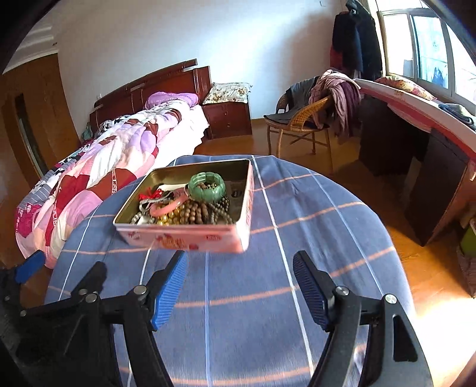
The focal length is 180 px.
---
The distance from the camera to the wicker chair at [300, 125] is 99.3 cm.
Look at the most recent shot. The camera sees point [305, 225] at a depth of 22.9 cm.
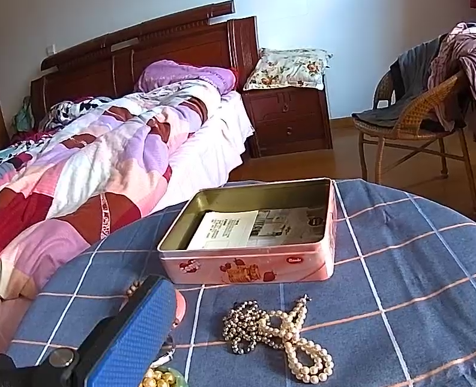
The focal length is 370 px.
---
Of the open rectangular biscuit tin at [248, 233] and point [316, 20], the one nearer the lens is the open rectangular biscuit tin at [248, 233].
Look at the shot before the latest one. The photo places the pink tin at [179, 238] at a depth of 22.0 cm.
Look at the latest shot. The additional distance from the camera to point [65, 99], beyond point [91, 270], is 223.6 cm.
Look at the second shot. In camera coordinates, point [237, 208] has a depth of 54.5 cm.
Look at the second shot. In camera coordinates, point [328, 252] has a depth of 37.1 cm.
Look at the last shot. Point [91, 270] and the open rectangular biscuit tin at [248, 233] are 23.2 cm apart.
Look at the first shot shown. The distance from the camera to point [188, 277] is 20.3 cm.
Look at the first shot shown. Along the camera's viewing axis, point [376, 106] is 93.3 cm out.
